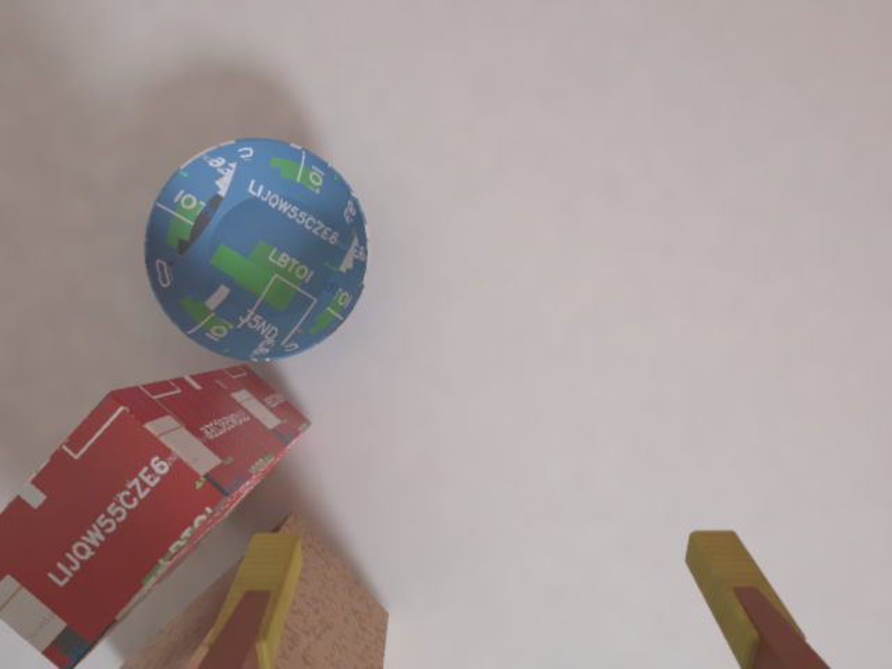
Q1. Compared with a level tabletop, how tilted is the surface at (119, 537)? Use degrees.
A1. 0

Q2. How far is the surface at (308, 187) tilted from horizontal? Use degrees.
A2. 45

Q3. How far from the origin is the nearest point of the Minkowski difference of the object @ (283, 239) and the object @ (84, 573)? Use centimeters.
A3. 0.4

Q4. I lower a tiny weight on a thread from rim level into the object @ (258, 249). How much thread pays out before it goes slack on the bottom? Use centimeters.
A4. 2.3

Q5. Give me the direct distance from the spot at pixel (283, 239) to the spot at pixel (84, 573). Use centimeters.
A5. 16.2

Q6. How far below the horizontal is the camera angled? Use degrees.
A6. 87

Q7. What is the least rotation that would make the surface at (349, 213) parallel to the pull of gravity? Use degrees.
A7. 36

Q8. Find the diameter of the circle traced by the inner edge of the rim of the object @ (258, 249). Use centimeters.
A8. 9.2

